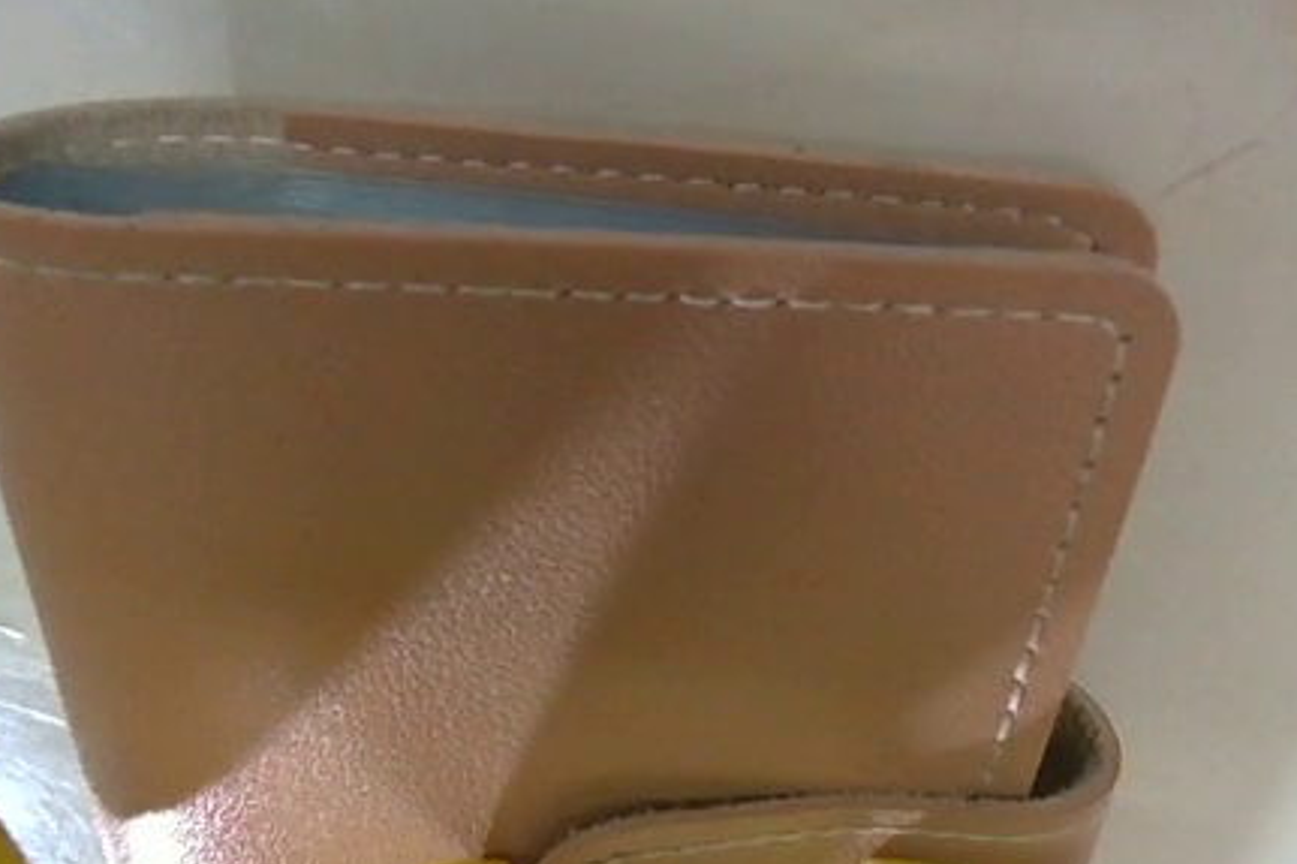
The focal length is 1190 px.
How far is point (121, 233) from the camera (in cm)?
6.2
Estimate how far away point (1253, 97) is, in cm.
7.4
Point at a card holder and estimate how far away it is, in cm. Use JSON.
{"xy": [609, 513], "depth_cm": 7.2}
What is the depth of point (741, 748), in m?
0.082
